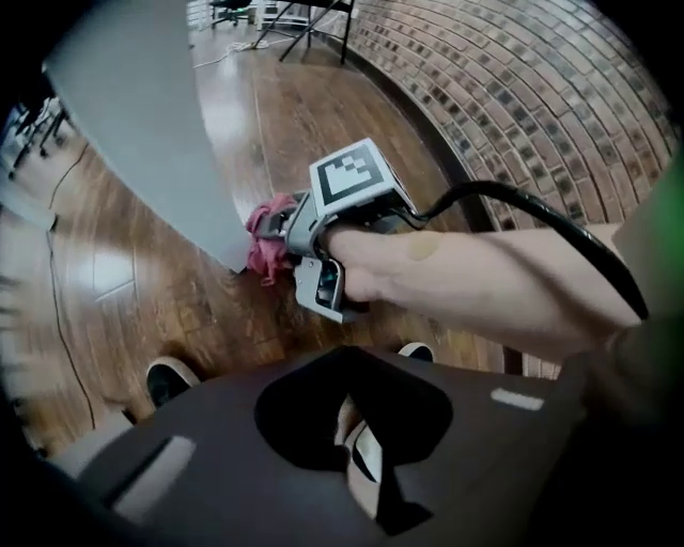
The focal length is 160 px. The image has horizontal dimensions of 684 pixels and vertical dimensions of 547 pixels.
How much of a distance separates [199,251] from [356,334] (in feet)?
1.144

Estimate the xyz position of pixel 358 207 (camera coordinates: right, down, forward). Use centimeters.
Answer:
(1.1, -5.0, 12.4)

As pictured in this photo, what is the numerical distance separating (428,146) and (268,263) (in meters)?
0.804

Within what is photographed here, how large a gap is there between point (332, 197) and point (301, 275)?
0.078m

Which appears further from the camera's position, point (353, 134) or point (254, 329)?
point (353, 134)

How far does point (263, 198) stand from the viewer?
30.6 cm

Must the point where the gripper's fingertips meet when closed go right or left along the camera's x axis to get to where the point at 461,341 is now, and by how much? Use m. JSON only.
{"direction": "right", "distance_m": 0.350}

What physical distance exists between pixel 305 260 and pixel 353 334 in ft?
0.717

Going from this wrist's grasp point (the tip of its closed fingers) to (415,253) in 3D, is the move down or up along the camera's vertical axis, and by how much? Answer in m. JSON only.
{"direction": "up", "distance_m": 0.066}

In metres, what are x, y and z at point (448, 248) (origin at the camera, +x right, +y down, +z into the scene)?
(0.074, -0.016, 0.103)

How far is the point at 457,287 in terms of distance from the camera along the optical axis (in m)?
0.097

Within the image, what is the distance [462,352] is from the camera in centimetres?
40.5

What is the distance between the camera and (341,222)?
142 millimetres

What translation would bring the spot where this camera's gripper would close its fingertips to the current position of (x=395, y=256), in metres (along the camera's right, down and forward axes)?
(0.031, -0.063, 0.008)

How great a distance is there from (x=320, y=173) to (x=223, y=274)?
0.823 feet

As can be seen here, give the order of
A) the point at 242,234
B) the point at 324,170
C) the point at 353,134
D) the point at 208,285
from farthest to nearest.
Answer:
the point at 353,134, the point at 208,285, the point at 242,234, the point at 324,170

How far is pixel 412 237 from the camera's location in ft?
0.384

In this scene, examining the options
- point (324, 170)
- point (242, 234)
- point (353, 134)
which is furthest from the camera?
point (353, 134)

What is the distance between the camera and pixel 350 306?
0.506ft

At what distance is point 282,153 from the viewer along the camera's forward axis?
341 millimetres

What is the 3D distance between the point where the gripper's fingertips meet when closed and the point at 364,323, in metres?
0.225

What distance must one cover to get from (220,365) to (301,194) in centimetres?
31.1

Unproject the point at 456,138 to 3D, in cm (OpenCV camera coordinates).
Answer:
(44.0, -51.9, 44.9)

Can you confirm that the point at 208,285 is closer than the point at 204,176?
No

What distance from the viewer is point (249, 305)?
26.1 centimetres

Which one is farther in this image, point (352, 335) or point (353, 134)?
point (353, 134)

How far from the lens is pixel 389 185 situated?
0.106 metres
